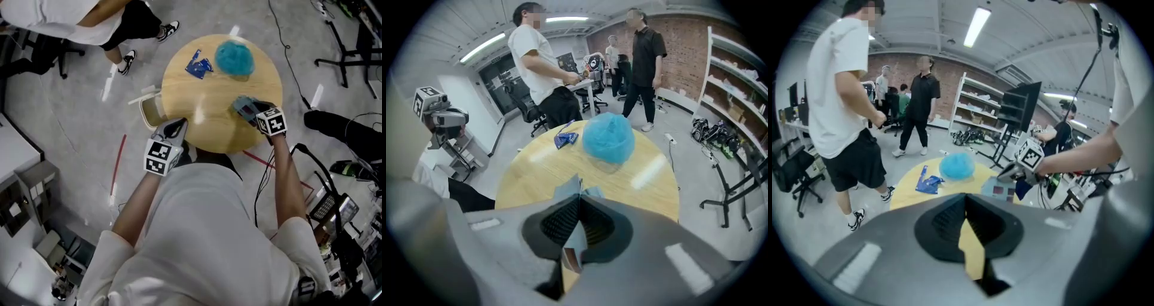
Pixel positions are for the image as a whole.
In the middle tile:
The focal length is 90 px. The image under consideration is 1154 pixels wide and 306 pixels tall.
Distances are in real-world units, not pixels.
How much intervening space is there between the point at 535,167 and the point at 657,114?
238.8 cm

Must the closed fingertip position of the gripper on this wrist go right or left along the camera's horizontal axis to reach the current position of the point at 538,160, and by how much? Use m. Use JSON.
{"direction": "left", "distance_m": 0.150}

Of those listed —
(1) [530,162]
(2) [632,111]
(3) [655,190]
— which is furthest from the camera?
(2) [632,111]

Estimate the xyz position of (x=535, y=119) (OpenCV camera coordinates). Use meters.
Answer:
(-0.858, -0.607, 1.618)

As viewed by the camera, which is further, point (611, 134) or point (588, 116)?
point (588, 116)

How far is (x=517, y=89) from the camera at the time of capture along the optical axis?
307.8cm

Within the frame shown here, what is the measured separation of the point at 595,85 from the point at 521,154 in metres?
2.059

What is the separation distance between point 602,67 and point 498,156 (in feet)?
10.067

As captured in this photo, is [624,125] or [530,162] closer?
[624,125]

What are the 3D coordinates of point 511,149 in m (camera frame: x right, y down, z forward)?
(-1.524, -0.010, 1.756)

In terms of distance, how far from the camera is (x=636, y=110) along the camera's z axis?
1.737 meters

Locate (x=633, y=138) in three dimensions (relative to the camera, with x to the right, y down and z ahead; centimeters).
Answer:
(14.2, -2.9, 21.2)

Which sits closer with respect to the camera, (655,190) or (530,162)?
(655,190)

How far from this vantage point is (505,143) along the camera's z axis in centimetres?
204.9

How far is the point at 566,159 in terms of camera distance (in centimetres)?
29.7

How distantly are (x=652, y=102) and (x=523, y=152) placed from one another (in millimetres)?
1613

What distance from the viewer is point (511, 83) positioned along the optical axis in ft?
9.099

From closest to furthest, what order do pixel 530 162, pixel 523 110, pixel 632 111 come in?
pixel 530 162 → pixel 523 110 → pixel 632 111

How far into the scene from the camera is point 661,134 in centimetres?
114.4

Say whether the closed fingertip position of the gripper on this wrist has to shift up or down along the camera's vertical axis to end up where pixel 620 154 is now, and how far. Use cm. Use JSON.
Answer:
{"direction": "up", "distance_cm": 4.2}

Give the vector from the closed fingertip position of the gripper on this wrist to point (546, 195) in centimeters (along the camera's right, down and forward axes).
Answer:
(-8.3, 7.2, 12.1)

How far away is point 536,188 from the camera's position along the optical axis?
0.818ft

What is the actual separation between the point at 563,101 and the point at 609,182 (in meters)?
0.636

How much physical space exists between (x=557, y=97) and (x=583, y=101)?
2.228 meters

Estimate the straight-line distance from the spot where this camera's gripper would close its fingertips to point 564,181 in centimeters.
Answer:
14.7

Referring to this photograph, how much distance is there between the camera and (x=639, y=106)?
6.059ft

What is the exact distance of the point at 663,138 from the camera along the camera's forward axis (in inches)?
43.06
